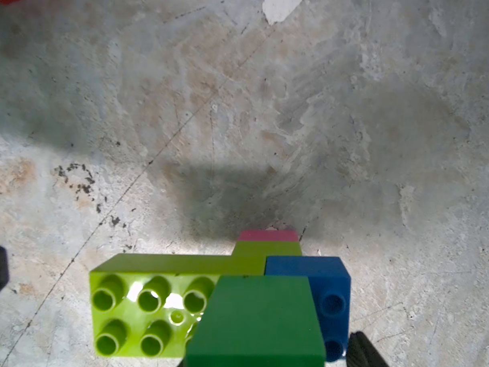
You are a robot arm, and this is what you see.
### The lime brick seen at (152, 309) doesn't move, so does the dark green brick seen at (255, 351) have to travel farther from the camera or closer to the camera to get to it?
farther

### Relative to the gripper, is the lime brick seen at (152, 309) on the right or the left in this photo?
left

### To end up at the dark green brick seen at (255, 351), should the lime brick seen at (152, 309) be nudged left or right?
right

